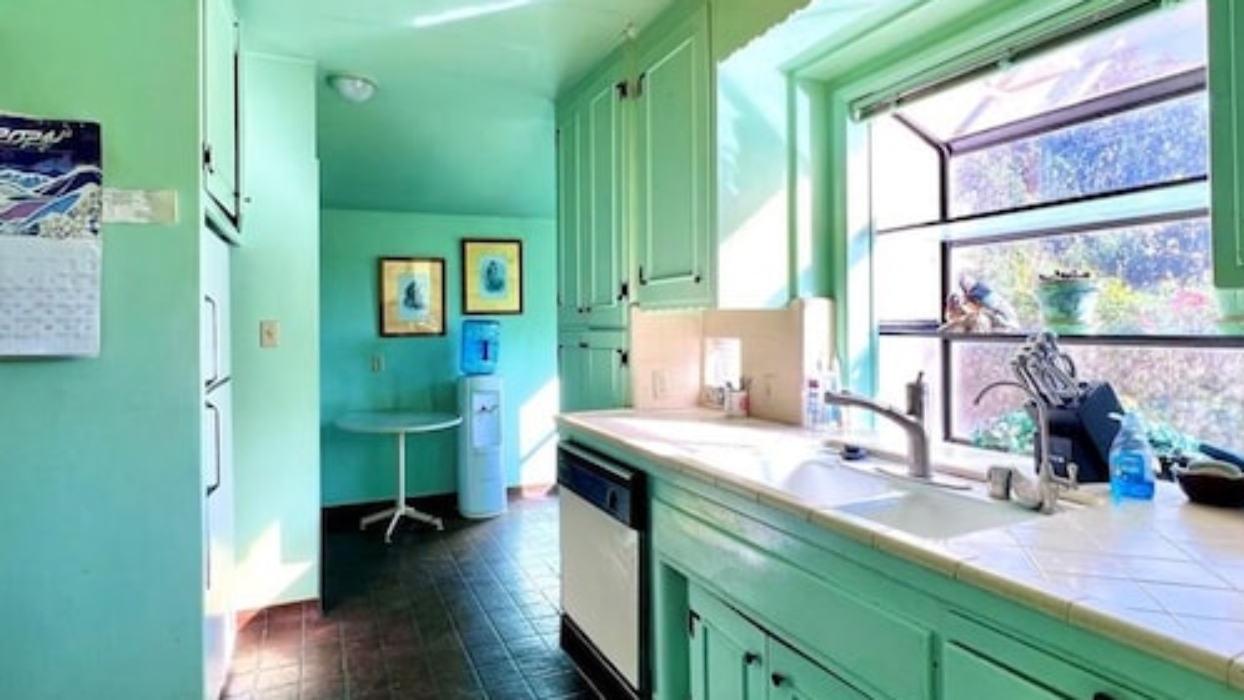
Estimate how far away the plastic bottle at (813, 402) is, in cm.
203.5
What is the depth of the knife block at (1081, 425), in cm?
133.2
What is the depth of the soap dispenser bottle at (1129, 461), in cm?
122.4
